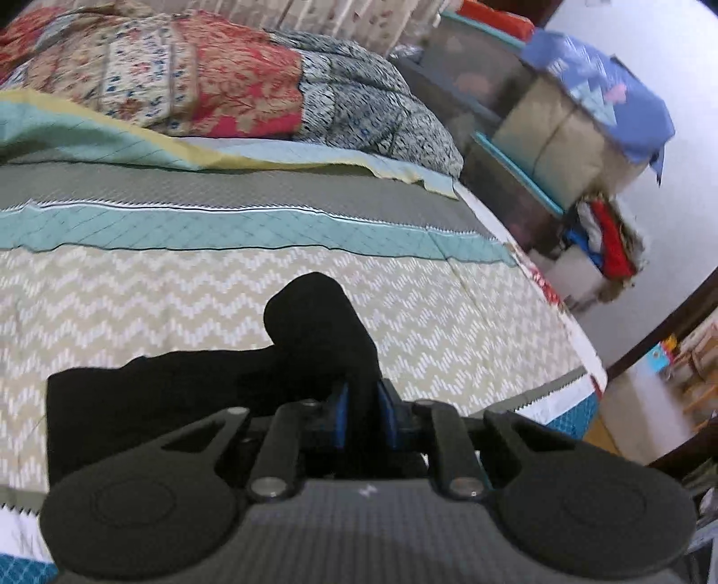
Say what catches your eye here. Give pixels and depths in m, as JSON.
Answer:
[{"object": "black pants", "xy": [188, 395], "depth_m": 0.206}, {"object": "chevron quilt", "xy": [426, 306], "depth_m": 0.453}, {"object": "patchwork blanket", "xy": [202, 76], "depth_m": 0.400}]

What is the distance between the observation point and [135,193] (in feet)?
1.141

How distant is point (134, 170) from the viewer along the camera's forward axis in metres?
0.367

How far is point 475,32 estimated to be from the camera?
2.622 feet

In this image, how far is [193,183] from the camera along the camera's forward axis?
409 millimetres

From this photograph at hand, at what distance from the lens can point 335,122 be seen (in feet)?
2.020

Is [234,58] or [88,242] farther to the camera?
[234,58]

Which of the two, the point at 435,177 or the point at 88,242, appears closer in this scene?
the point at 88,242

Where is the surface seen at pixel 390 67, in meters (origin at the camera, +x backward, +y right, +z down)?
(-0.771, 0.061, -0.689)

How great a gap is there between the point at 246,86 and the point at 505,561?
64.8 cm

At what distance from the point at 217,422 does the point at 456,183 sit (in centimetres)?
87.1

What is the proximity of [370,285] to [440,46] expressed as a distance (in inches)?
42.07

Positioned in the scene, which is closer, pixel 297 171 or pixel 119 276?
pixel 119 276

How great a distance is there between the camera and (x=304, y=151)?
1.814ft

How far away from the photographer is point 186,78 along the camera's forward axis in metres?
0.384

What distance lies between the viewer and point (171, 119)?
40.2 cm

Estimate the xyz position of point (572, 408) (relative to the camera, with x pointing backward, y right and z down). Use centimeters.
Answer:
(-45.0, 32.8, 15.9)

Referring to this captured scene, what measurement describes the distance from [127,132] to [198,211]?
0.185 meters
